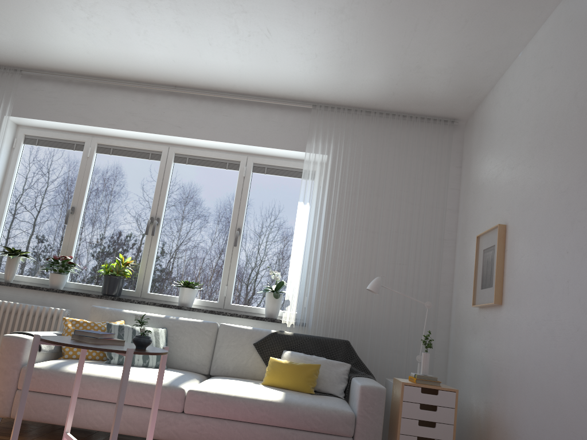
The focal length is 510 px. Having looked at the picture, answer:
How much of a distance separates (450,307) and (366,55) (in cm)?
218

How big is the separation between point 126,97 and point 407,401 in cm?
359

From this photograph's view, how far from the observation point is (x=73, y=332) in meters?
3.64

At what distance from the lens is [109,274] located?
4403 mm

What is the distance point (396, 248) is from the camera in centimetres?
434

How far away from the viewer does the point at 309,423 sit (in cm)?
307

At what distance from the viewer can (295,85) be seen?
436 cm

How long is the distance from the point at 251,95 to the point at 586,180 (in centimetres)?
305

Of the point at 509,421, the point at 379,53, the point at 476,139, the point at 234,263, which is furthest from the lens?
the point at 234,263

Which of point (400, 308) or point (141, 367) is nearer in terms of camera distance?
point (141, 367)

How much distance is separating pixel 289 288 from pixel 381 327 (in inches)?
32.9

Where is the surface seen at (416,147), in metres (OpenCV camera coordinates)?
(1.09, -0.72, 4.50)

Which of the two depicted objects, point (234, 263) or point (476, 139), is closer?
point (476, 139)

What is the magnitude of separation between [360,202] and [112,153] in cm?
242

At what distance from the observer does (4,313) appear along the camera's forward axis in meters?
4.19

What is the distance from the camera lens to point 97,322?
3781 mm

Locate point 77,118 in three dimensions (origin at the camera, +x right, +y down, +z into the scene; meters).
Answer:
(-2.00, -1.02, 4.71)

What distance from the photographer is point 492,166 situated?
374 centimetres

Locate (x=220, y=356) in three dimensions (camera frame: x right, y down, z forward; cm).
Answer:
(-55, 97, 388)

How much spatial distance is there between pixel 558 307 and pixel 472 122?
2.33 metres

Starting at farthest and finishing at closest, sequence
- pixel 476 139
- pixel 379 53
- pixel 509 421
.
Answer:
pixel 476 139
pixel 379 53
pixel 509 421

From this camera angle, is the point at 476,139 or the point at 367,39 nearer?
the point at 367,39

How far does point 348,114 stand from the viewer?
181 inches
